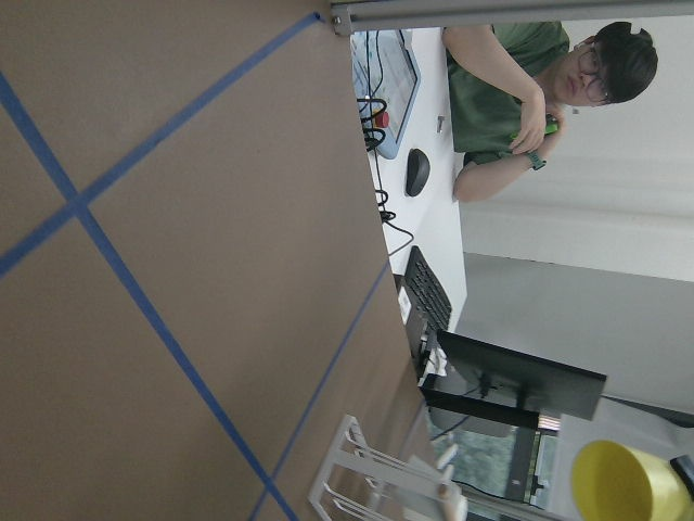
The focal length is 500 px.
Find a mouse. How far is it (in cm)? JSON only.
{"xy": [418, 162], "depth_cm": 113.0}
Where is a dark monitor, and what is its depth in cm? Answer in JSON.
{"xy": [545, 385], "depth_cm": 104.9}
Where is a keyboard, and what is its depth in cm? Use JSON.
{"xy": [432, 303], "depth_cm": 136.9}
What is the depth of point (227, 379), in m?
0.496
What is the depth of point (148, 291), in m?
0.394
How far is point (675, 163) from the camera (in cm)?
242.1
